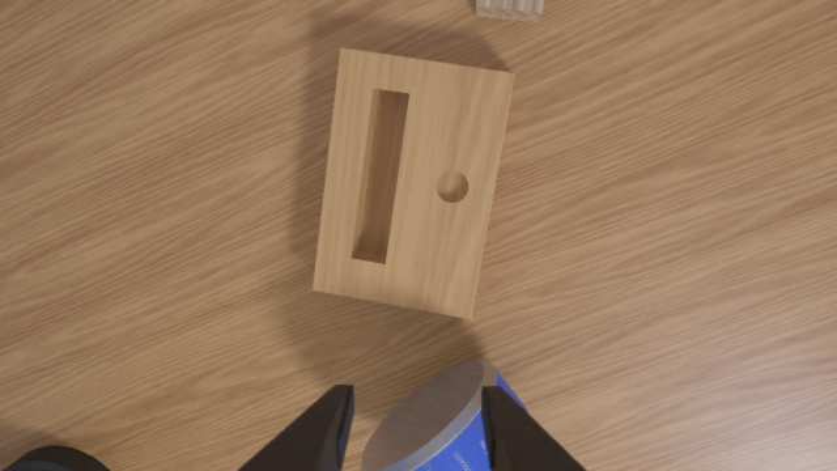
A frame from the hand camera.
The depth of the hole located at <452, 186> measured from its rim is 0.5 centimetres.
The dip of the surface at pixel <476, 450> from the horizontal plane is 34°.
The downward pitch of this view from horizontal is 76°.
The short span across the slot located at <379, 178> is 1.8 centimetres.
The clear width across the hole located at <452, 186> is 1.6 centimetres.
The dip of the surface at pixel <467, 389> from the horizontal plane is 90°.
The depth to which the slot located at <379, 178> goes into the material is 1.7 centimetres.
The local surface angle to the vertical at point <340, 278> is 90°.
